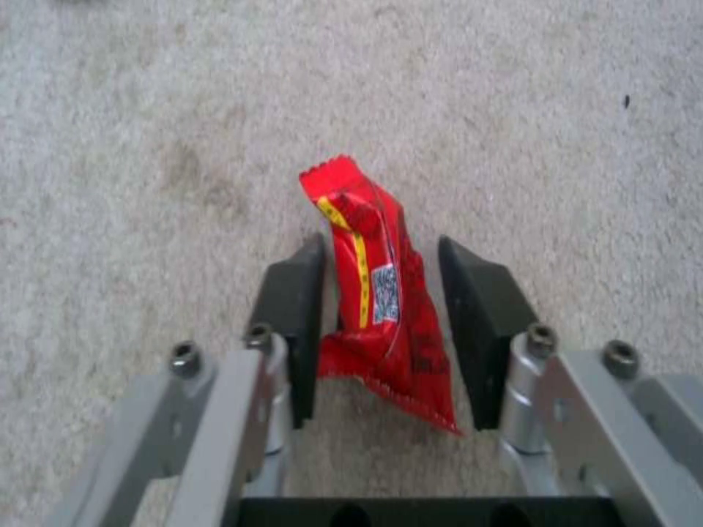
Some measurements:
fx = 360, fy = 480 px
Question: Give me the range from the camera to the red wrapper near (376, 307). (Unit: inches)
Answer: Looks like 4.6 in.

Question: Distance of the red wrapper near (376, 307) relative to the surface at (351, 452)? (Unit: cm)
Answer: It comes to 4.2 cm.

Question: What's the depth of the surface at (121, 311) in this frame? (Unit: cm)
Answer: Its depth is about 12.8 cm.

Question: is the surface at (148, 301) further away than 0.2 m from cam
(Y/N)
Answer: N.

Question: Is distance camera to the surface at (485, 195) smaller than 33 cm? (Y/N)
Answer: Y.

